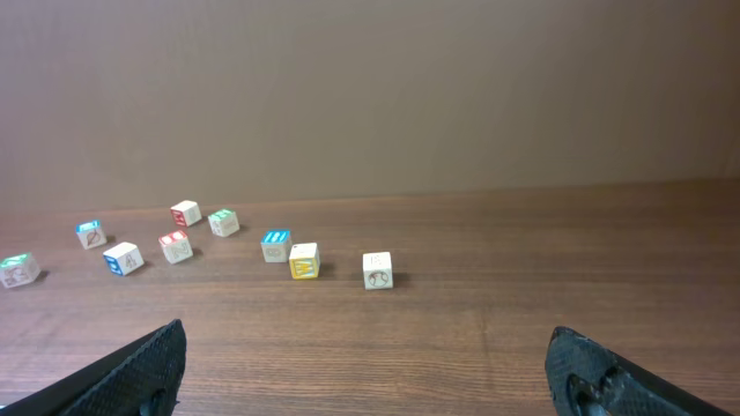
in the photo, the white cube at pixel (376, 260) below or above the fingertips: above
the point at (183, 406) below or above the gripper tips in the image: below
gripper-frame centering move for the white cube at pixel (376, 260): 0.9 cm to the right; 15.2 cm down
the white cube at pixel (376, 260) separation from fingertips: 31.6 cm
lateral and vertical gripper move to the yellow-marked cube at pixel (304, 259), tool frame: 7.3 cm to the left; 16.3 cm down
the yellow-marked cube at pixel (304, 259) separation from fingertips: 34.5 cm
